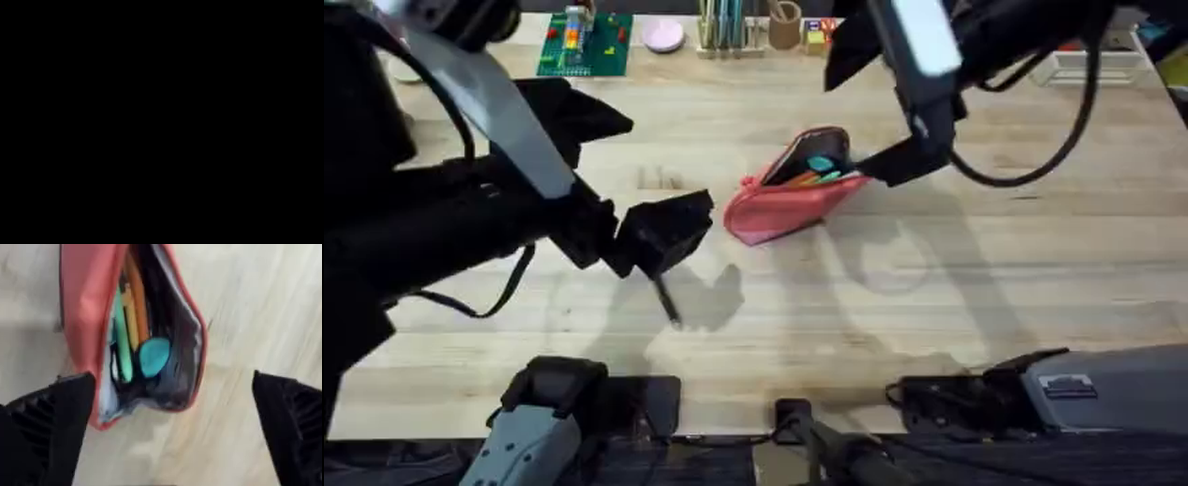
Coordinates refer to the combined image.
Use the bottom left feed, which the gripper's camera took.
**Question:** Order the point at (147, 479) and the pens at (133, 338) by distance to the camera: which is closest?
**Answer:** pens at (133, 338)

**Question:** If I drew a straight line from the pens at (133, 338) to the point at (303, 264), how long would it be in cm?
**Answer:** 24.1

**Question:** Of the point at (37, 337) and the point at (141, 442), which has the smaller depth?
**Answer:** point at (37, 337)

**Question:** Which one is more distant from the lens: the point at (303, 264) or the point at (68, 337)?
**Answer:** point at (303, 264)

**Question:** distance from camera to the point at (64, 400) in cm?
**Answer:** 16.4

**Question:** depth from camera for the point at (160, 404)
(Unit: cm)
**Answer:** 32.7

